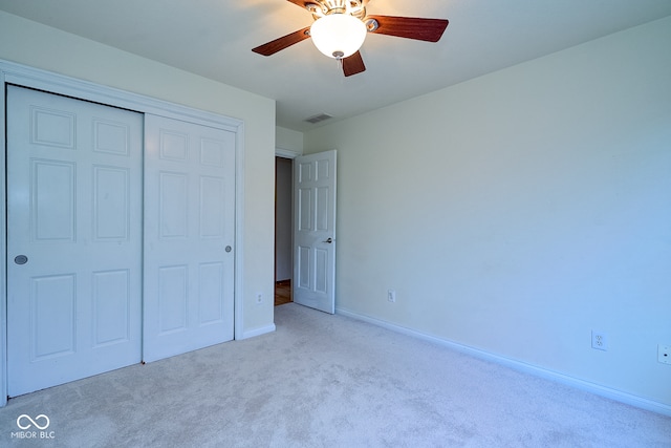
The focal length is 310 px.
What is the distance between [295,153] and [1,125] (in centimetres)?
295

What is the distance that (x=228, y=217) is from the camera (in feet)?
9.96

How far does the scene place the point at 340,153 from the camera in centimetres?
403

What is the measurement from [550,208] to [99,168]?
136 inches

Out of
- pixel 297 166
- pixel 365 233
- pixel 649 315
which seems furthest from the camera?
pixel 297 166

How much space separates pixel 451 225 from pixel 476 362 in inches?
48.1

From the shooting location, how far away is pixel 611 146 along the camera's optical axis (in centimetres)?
214

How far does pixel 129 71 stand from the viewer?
95.9 inches

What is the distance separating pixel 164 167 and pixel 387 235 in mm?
2299

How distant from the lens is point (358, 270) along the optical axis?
3818 mm

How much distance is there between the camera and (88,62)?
2.26 metres

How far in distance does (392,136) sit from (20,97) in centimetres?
304

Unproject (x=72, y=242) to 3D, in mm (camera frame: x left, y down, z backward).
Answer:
(1906, 137, -2258)

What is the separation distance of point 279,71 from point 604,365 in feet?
10.9

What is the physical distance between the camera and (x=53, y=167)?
217cm

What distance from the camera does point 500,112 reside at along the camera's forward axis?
2.63 m

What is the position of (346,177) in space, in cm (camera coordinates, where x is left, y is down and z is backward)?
(-14, -59, -396)

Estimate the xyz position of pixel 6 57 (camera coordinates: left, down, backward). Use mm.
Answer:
(2087, -1058, -1976)

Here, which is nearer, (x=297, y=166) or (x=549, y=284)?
(x=549, y=284)

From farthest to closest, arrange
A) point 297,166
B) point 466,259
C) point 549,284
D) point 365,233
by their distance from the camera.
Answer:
point 297,166, point 365,233, point 466,259, point 549,284

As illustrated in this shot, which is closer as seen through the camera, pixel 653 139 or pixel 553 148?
pixel 653 139

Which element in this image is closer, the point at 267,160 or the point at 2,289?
the point at 2,289

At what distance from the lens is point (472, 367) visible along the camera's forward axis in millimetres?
2580
